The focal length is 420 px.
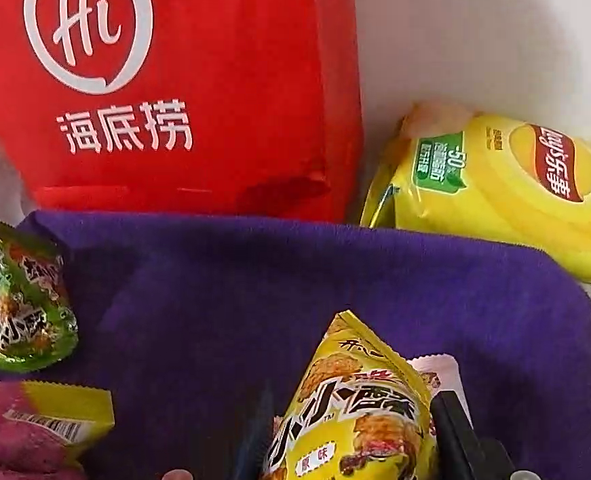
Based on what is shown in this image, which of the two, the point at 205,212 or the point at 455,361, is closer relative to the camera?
the point at 455,361

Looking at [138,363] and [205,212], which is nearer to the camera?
[138,363]

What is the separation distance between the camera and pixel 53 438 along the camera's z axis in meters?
0.128

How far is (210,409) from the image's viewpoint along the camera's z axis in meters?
0.177

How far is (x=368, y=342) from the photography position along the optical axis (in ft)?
0.383

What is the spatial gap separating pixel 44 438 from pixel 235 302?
4.69 inches

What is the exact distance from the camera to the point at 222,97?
0.175 metres

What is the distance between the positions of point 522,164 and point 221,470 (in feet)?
0.704

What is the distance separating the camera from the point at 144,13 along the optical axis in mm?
152

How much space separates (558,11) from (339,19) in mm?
145

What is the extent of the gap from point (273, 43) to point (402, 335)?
13.9cm

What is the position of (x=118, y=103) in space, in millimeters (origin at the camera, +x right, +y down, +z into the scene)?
(-90, -70, 191)

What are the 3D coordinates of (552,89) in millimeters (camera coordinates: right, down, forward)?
(168, -109, 233)

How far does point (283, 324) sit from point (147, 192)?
0.108 m

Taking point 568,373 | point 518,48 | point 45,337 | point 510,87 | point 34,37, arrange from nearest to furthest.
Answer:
point 568,373 → point 34,37 → point 45,337 → point 518,48 → point 510,87

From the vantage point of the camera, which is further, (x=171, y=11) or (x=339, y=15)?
(x=339, y=15)

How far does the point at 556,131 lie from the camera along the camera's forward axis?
231mm

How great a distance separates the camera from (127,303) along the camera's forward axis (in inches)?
8.99

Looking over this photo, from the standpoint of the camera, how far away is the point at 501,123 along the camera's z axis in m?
0.232

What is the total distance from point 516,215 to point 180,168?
17.4 cm

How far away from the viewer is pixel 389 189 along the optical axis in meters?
0.211

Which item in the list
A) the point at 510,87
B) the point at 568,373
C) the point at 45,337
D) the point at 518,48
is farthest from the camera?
the point at 510,87

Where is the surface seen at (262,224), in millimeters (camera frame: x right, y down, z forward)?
(-16, -8, 212)
